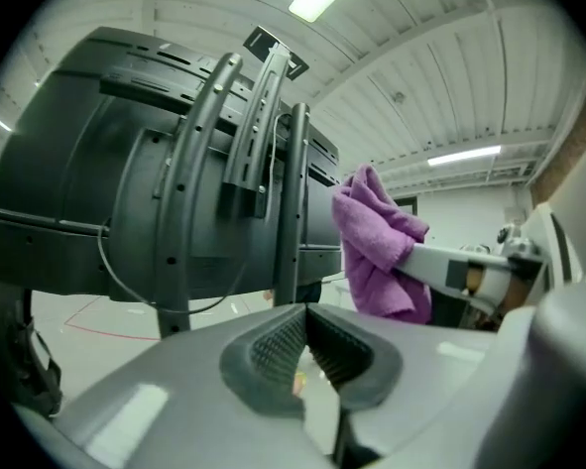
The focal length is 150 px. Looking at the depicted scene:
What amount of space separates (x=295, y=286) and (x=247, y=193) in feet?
0.769

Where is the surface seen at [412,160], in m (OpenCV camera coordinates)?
(2.265, -1.415, 2.166)

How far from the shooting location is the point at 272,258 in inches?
14.91

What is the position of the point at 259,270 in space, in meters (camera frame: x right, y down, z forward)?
(-0.081, 0.086, 0.350)

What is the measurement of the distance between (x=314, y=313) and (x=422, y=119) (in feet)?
9.003

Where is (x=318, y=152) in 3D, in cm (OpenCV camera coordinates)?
(8.2, -26.8, 44.3)

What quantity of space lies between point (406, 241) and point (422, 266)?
24 millimetres

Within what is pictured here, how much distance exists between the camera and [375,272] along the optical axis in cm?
11.6

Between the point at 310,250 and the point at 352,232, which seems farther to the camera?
the point at 310,250

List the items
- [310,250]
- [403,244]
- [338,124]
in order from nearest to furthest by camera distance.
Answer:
[403,244]
[310,250]
[338,124]

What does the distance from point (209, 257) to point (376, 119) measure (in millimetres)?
2536

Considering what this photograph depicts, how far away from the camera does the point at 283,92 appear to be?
55.55 inches

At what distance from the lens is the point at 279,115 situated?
12.81 inches

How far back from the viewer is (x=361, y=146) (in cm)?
231.5

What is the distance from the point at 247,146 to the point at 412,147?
10.309 feet

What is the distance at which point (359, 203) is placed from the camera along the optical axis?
12.3 centimetres

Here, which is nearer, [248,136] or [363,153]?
[248,136]

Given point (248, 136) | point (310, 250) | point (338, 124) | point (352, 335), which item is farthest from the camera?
point (338, 124)

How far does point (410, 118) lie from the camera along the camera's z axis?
1.405 m

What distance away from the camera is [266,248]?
0.370 m

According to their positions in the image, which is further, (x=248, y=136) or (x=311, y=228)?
(x=311, y=228)

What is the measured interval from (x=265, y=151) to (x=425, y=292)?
360mm

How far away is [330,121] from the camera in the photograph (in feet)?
5.988
